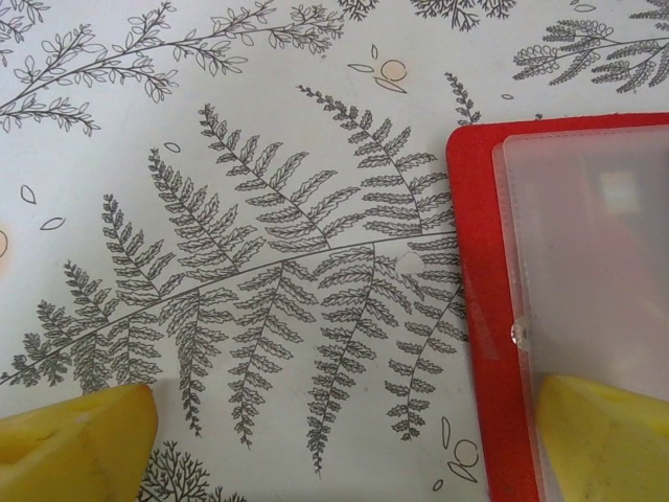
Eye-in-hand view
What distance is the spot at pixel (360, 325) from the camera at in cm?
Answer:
10.4 cm.
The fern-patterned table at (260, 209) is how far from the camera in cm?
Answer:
11.1 cm.
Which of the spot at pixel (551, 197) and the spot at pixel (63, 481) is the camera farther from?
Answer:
The spot at pixel (551, 197).
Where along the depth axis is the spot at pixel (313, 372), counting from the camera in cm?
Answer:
10.1 cm.
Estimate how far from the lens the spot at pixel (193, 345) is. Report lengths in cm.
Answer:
10.4 cm.
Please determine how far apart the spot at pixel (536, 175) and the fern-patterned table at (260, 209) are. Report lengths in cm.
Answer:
7.4 cm.
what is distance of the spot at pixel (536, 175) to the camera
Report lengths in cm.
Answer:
10.7 cm.
